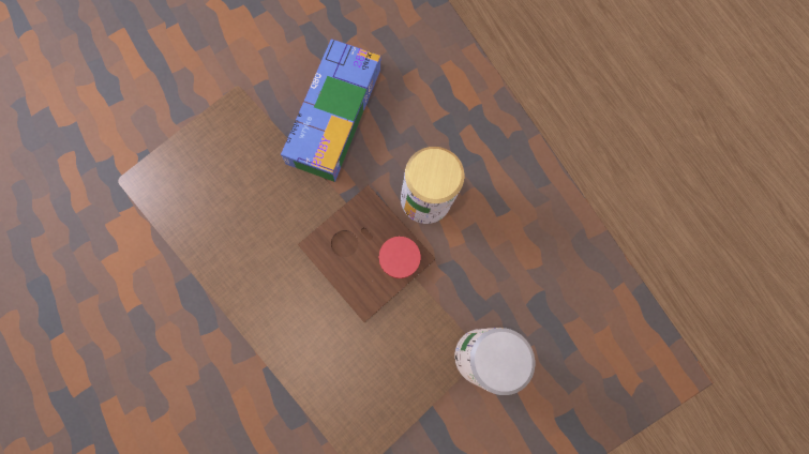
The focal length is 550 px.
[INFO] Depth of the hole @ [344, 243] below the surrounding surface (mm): 6 millimetres
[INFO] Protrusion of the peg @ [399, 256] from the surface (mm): 9 millimetres
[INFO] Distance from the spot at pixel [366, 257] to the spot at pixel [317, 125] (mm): 179 millimetres
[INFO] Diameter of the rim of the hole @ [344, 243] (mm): 35 millimetres
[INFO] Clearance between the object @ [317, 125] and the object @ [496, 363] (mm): 255 millimetres
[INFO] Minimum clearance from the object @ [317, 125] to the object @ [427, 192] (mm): 87 millimetres
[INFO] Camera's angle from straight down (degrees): 11 deg
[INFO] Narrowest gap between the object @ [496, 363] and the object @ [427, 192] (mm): 142 millimetres
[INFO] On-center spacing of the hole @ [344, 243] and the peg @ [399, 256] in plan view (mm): 72 millimetres
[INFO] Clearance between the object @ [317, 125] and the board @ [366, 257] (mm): 33 millimetres
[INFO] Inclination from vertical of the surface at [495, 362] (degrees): 90 deg
